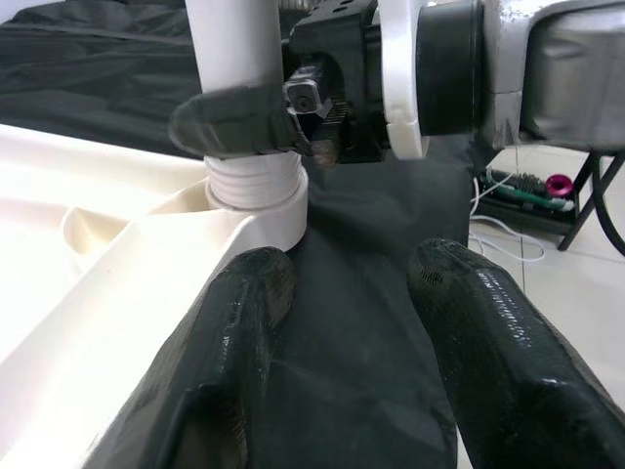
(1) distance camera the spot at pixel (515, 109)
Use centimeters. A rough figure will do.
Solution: The camera is 13 centimeters from the spot at pixel (515, 109).
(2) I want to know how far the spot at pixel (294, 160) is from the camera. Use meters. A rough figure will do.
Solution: Roughly 0.20 meters.
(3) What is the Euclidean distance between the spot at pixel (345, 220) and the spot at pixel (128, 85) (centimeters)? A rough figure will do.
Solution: I'd say 25 centimeters.
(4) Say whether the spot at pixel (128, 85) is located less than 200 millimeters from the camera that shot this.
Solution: No.
